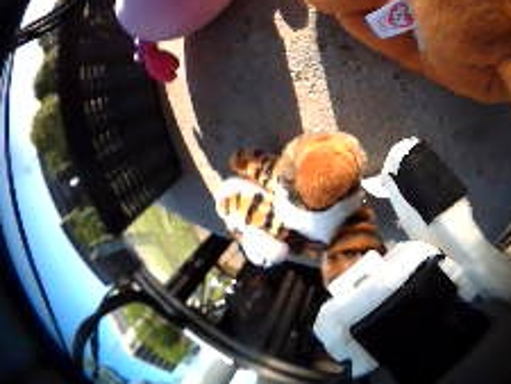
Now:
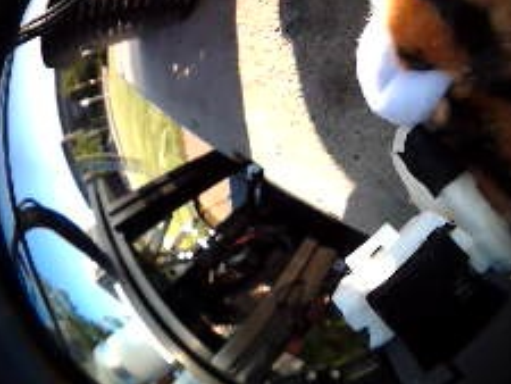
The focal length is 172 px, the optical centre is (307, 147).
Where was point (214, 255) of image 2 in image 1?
[239, 297]
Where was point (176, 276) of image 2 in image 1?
[217, 318]
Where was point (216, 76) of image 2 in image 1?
[210, 210]
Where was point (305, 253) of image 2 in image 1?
[289, 280]
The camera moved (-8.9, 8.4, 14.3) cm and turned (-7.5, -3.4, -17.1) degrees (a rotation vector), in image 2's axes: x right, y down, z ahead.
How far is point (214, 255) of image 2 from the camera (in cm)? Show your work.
In image 1: (239, 297)
Lens distortion: too large to triangulate
Depth ≈ 29.1 cm
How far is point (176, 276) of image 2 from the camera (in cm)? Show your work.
In image 1: (217, 318)
Lens distortion: too large to triangulate
Depth ≈ 24.9 cm
